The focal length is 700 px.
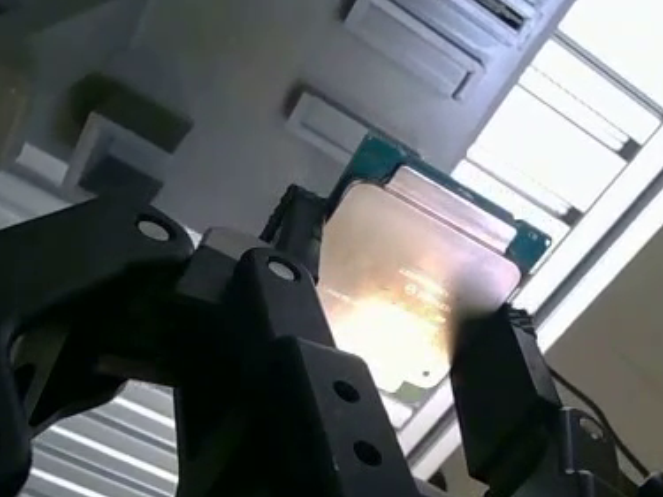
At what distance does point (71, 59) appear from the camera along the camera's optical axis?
8.94 inches

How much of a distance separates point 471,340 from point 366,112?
0.179 metres

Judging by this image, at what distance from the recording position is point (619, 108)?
30.5cm

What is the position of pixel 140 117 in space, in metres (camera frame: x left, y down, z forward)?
(0.077, -0.052, 0.294)

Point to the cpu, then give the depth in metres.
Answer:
(409, 278), 0.140 metres

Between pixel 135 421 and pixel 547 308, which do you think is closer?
pixel 547 308

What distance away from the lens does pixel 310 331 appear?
3.78 inches

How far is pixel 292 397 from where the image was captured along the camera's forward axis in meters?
0.083

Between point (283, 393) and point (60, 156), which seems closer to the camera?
point (283, 393)

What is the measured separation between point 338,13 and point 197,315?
213 millimetres

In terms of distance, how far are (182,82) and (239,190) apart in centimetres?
5.2

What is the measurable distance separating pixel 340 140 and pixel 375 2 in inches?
2.23

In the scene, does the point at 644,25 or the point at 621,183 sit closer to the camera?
the point at 644,25

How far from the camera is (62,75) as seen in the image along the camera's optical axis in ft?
0.725

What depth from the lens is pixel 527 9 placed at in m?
0.262

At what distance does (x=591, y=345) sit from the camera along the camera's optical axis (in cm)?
131.8

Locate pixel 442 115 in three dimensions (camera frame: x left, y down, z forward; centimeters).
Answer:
(-4.8, -5.6, 30.2)

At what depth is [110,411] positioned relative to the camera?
0.398 metres
